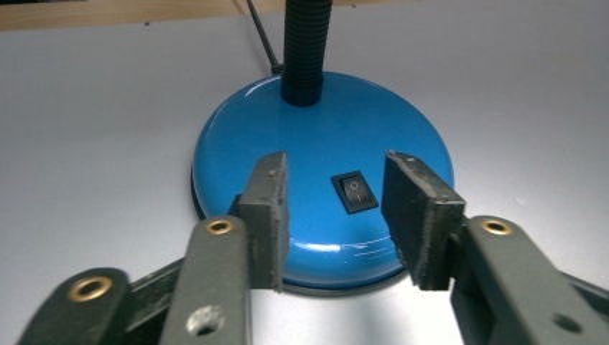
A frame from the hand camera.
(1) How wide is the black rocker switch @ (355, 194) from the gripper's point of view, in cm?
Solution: 1.5 centimeters
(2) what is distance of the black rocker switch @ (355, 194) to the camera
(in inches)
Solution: 5.6 inches
